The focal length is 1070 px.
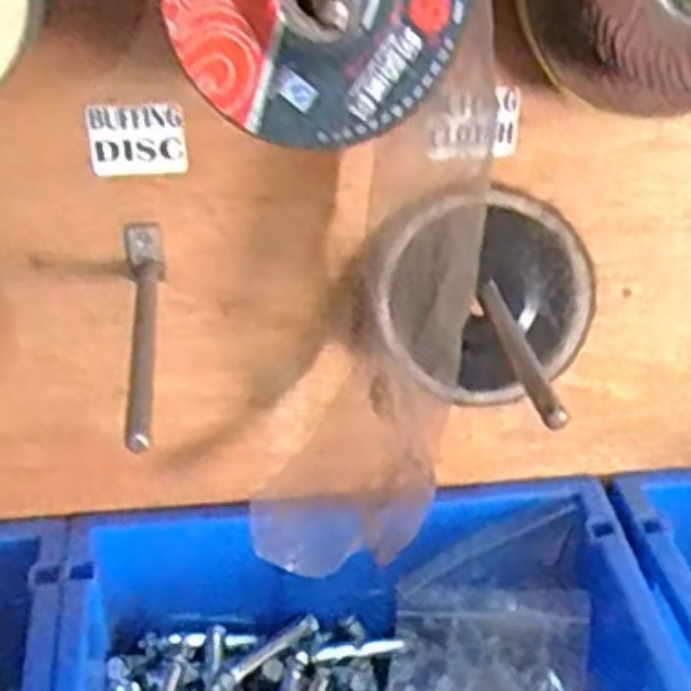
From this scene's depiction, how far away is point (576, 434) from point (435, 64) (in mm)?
277

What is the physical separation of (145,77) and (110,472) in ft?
0.69

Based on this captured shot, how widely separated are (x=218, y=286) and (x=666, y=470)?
0.28 metres

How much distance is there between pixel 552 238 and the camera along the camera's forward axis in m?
0.47

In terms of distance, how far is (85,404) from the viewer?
538 millimetres

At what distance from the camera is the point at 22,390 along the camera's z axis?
20.71 inches

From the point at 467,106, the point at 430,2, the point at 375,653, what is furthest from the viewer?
the point at 375,653

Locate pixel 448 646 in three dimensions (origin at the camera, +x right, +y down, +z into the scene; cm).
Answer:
(5.9, 17.2, 59.5)

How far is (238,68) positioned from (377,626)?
34.9 cm

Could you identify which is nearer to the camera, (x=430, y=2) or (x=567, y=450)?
(x=430, y=2)

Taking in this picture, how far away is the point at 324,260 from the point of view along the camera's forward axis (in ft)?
1.65

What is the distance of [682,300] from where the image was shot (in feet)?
1.79

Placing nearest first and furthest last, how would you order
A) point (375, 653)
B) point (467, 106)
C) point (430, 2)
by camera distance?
1. point (430, 2)
2. point (467, 106)
3. point (375, 653)

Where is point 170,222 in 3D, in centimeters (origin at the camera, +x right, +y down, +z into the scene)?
(-7.8, -5.4, 48.5)

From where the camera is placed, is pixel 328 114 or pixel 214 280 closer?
pixel 328 114

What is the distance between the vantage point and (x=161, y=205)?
0.48 metres

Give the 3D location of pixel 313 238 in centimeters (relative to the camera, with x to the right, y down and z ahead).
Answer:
(-1.5, -4.8, 50.0)

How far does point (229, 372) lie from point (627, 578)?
0.749 ft

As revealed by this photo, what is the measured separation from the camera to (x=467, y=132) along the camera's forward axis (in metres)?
0.47

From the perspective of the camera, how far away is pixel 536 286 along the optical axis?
0.47 m

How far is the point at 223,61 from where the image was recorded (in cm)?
35.8

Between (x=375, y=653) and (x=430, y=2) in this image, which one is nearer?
(x=430, y=2)

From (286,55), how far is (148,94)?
0.399ft
